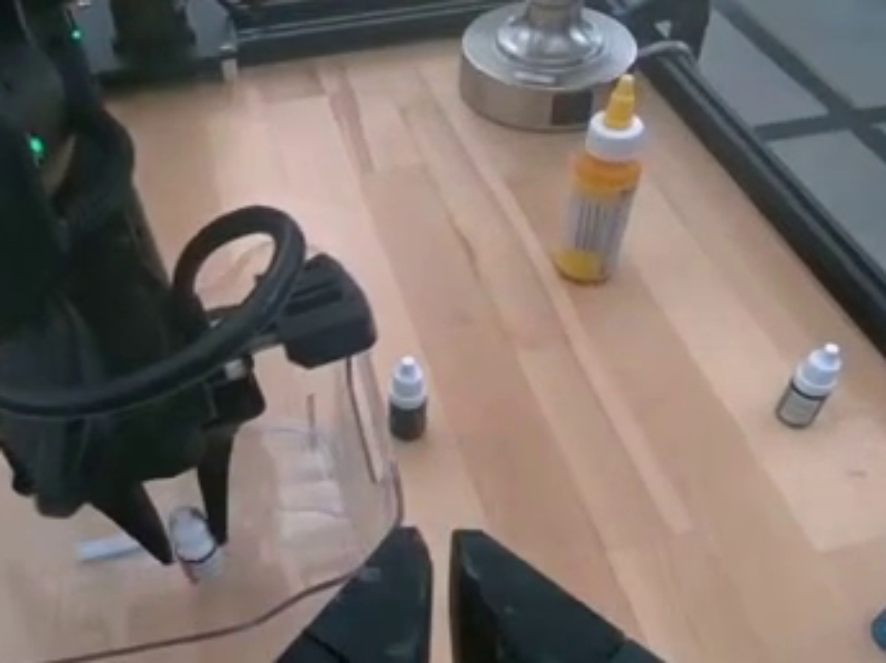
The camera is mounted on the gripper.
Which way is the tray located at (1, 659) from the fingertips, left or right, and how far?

Close to 0.161 m to the left.

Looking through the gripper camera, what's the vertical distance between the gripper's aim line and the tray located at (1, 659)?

Nudge it 0.149 m down.

